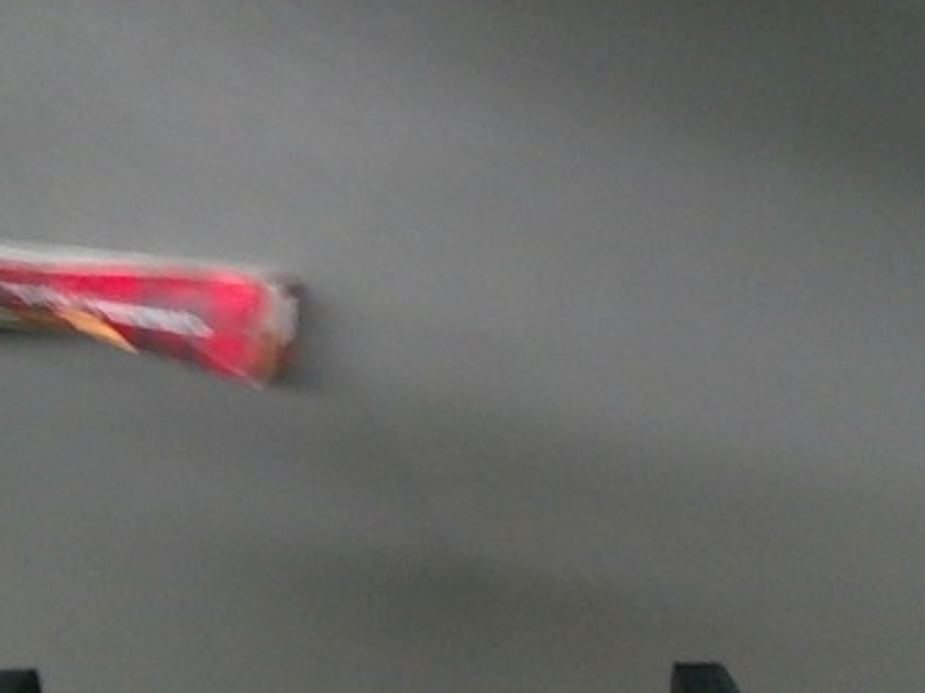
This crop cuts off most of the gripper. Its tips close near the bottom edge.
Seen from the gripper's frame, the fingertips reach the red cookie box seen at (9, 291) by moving 15.1 cm left, 2.5 cm up and 26.7 cm forward.
